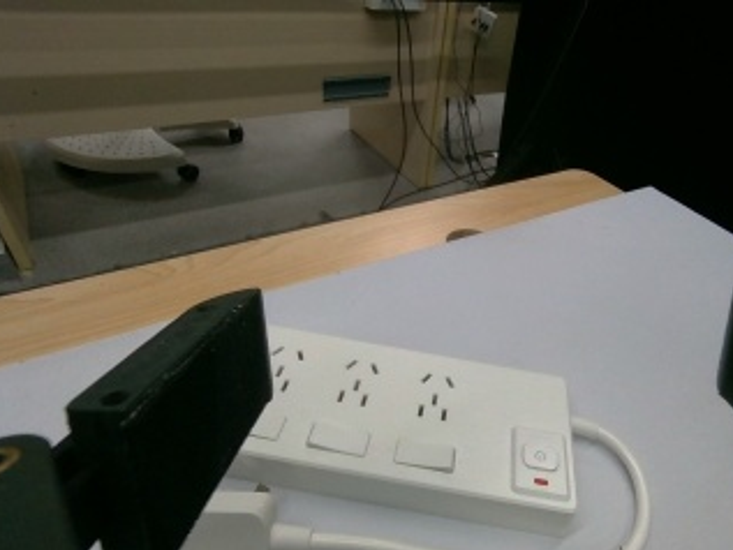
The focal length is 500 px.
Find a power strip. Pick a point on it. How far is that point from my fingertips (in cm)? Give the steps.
Where the fingertips would meet: pixel (484, 310), depth ≈ 11.4 cm
Power strip: pixel (398, 428), depth ≈ 26.1 cm
Ahead = object depth − fingertip depth = 26.1 − 11.4 = 14.7 cm
Right of the fingertips ≈ -3.2 cm
Down from the fingertips ≈ 7.1 cm
Distance = √(ahead² + right² + down²) = √(14.7² + (-3.2)² + 7.1²) = 16.6 cm
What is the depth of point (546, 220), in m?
0.49
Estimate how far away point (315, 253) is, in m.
0.44
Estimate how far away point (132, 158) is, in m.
1.52
